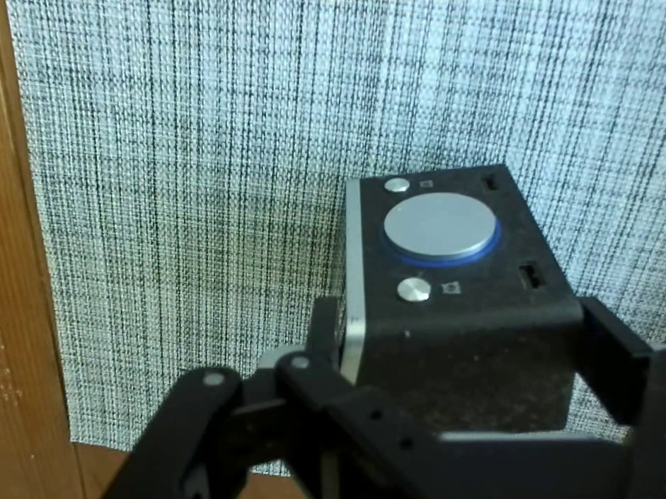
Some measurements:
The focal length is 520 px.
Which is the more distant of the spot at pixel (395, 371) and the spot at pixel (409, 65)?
In terms of distance to the camera, between the spot at pixel (395, 371) and the spot at pixel (409, 65) the larger belongs to the spot at pixel (409, 65).
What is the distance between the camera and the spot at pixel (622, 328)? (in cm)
Along the camera's viewing axis, the spot at pixel (622, 328) is 13.1 cm out.
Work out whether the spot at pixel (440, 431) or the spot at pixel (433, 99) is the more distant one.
Measured from the camera, the farther of the spot at pixel (440, 431) and the spot at pixel (433, 99) is the spot at pixel (433, 99).
